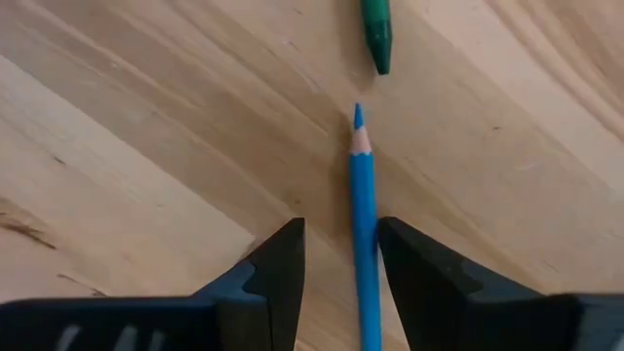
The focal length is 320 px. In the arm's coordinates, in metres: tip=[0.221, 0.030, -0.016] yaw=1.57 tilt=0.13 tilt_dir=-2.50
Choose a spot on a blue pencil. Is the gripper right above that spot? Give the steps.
Blue pencil: at (364, 224)
Where the gripper would land: (348, 230)
Error right in the picture ~ 0.005 m
Error up in the picture ~ 0.005 m
Picture right, in the arm's axes = (cos(yaw), sin(yaw)) = (cos(1.57), sin(1.57)) = (0.001, 1.000)
Picture up, in the arm's axes = (-sin(yaw), cos(yaw)) = (-1.000, 0.001)
Move = error right * picture right + error up * picture up = 0.005 * (0.001, 1.000) + 0.005 * (-1.000, 0.001) = (-0.005, 0.005) m
New position = tip + move = (0.221, 0.030) + (-0.005, 0.005) = (0.216, 0.035) m
Length of the move = sqrt((-0.005)**2 + 0.005**2) = 0.007 m
Lined up (within 0.02 m)? 0.007 < 0.02, so yes
